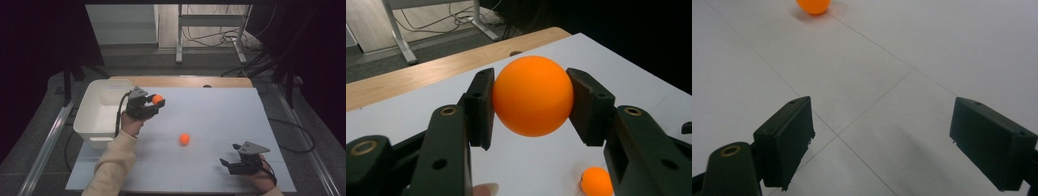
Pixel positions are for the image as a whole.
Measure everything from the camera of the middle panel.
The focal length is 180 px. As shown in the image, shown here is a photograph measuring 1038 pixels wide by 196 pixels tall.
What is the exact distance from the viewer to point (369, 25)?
5.504ft

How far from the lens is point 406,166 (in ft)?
0.215

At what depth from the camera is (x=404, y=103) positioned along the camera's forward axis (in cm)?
30.3

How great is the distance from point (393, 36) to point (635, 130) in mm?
2022

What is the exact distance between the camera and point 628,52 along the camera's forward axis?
3.603 feet

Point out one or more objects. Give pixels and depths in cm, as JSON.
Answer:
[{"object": "ball", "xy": [532, 96], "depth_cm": 9.0}]

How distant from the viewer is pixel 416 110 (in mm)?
296

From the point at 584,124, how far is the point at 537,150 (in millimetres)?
198

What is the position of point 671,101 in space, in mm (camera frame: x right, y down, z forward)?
(352, 7, 402)

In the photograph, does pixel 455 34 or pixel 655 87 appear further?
pixel 455 34

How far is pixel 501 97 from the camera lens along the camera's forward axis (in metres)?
0.096

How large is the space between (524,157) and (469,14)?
2244mm

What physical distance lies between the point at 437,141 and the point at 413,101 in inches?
11.55

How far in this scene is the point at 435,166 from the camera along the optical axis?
5.2 centimetres

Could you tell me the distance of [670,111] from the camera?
37.8 cm

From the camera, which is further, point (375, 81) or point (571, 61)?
point (571, 61)

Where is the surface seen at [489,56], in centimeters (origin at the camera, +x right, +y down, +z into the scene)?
(-7.7, -11.2, 47.2)

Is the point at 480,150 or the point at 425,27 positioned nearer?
the point at 480,150
